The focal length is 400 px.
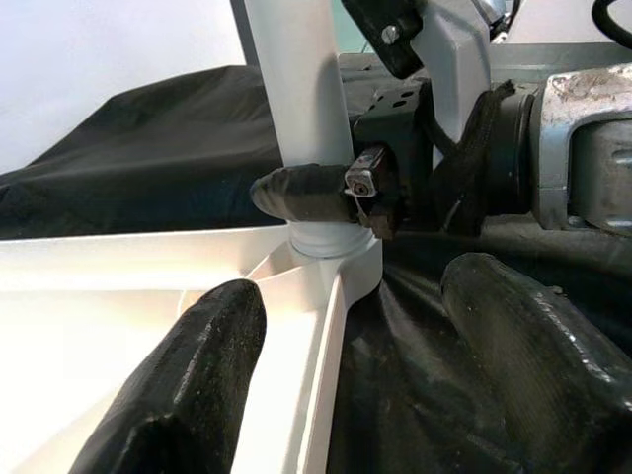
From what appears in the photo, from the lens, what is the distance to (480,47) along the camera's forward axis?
148 millimetres

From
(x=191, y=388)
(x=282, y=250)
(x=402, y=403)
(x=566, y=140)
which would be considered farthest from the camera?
(x=282, y=250)

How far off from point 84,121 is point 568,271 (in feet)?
2.029

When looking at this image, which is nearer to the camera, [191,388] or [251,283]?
[191,388]

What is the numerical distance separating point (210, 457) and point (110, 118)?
1.962 ft

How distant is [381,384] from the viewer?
0.665ft

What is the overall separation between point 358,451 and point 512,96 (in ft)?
0.532

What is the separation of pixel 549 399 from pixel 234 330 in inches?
2.22

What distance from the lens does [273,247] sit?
0.841ft

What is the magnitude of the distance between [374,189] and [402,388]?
102mm

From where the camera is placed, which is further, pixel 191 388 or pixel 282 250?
pixel 282 250

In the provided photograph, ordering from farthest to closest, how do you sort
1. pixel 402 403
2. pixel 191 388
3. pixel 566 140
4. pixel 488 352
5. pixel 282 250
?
1. pixel 282 250
2. pixel 402 403
3. pixel 566 140
4. pixel 488 352
5. pixel 191 388

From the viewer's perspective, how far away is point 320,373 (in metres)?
0.167

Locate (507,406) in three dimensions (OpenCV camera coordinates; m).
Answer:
(0.034, 0.032, 0.075)

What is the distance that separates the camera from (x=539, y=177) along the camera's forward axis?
0.146 m

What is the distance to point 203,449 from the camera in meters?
0.062

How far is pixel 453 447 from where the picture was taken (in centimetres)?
17.3

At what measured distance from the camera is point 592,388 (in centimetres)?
5.7

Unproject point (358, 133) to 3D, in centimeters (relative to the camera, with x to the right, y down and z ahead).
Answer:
(1.6, -4.6, 18.1)

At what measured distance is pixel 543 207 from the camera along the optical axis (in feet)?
0.495

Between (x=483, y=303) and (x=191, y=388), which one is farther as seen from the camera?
(x=483, y=303)

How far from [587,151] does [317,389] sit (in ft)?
0.426

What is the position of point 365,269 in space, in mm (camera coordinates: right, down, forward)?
(25, 20, 238)
